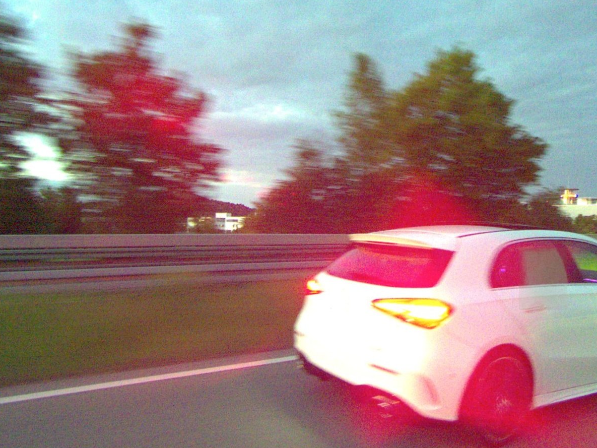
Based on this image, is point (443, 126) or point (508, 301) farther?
point (443, 126)

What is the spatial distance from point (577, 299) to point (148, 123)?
17.7 m

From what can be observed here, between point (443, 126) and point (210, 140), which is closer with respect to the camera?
point (210, 140)

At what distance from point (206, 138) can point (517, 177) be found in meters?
18.8

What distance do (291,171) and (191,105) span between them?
6177 mm

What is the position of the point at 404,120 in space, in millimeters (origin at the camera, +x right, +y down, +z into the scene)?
(5804, -5466, 27046)

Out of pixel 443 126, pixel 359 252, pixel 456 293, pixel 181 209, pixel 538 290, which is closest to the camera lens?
pixel 359 252

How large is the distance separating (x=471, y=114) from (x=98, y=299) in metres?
23.7

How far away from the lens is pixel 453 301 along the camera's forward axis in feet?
10.2

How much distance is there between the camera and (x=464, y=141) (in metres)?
26.7

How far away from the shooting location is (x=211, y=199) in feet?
70.9

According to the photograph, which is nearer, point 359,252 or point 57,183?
point 359,252

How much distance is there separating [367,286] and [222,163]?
1909 cm

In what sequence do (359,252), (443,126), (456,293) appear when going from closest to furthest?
(359,252)
(456,293)
(443,126)

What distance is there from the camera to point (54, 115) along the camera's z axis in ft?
60.5

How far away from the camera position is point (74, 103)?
743 inches

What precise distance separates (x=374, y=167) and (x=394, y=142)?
1629 mm

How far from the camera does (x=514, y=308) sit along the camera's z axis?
11.2ft

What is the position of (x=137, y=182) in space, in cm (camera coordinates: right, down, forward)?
(-640, -160, 1981)

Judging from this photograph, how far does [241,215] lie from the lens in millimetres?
77373

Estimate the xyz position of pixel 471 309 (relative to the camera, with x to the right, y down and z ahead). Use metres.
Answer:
(1.10, 0.52, 3.14)

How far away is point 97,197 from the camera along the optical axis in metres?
19.1

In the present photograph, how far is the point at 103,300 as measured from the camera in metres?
6.59
